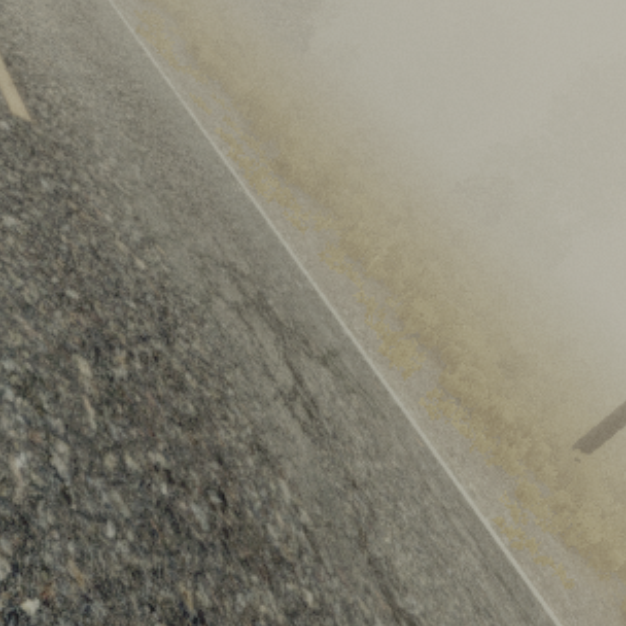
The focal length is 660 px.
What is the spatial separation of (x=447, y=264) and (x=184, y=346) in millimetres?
11127

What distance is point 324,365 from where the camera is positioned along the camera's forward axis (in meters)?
6.34

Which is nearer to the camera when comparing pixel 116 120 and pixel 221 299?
pixel 221 299

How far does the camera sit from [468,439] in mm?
8301

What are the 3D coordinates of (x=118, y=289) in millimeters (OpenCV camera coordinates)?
(-1352, -164, 4727)

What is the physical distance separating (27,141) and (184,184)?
6.89 feet

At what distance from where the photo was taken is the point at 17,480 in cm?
298

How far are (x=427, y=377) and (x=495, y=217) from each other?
25331mm

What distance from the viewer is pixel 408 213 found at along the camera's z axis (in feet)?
58.4

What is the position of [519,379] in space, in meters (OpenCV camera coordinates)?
(3.97, 1.28, 12.32)

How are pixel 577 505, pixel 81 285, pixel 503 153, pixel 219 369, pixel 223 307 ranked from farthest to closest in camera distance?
pixel 503 153 → pixel 577 505 → pixel 223 307 → pixel 219 369 → pixel 81 285

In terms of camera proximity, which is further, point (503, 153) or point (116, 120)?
point (503, 153)

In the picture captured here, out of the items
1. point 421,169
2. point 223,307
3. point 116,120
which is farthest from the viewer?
point 421,169

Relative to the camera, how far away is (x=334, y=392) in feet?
19.8

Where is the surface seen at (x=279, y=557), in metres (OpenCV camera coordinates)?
(-0.18, 1.38, 3.73)

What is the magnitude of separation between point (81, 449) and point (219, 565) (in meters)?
0.91

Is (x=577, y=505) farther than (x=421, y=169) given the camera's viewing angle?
No

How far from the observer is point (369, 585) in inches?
162

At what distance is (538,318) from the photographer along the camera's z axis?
19.8 m

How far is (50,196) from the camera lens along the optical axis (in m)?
5.07

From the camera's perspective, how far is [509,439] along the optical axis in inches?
360

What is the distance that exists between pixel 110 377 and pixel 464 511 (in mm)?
3733
